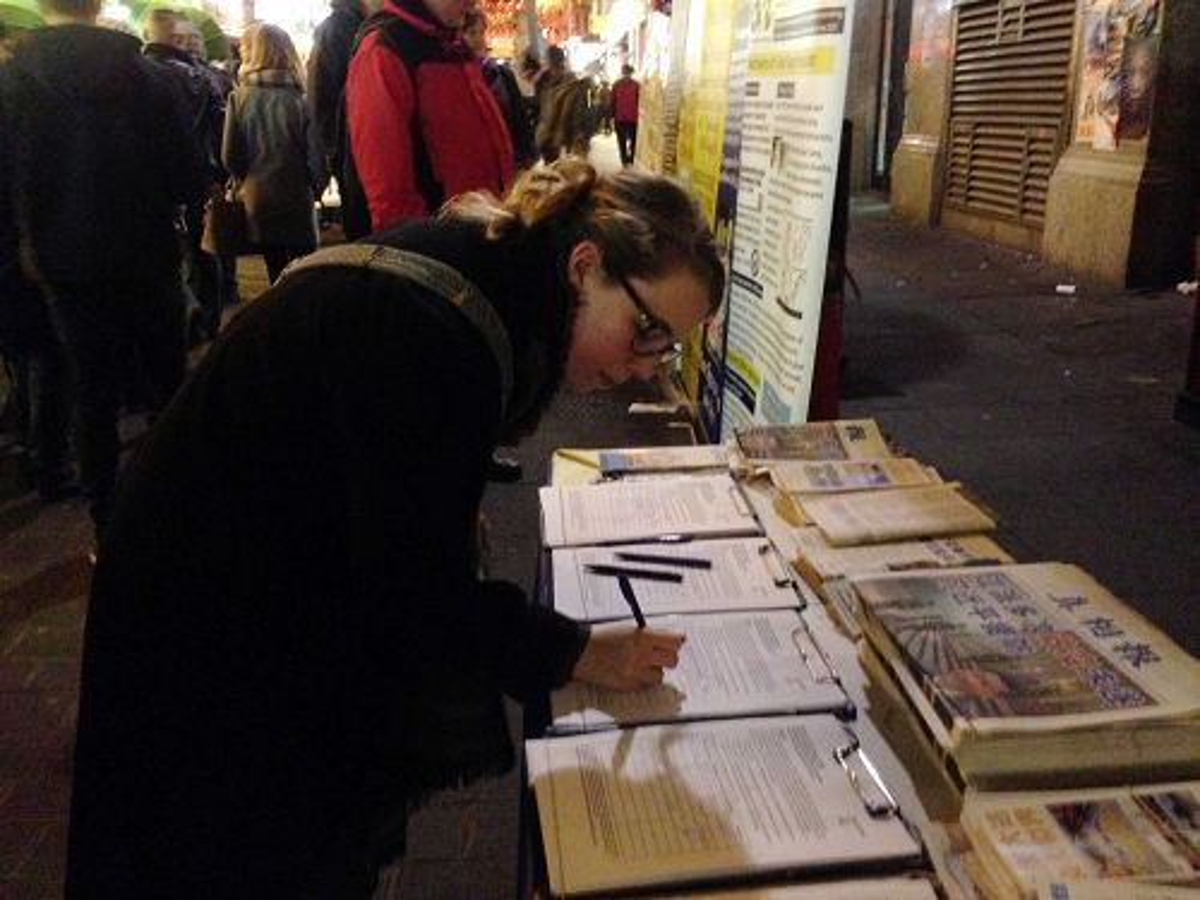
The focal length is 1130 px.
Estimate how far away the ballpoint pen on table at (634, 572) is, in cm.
188.0
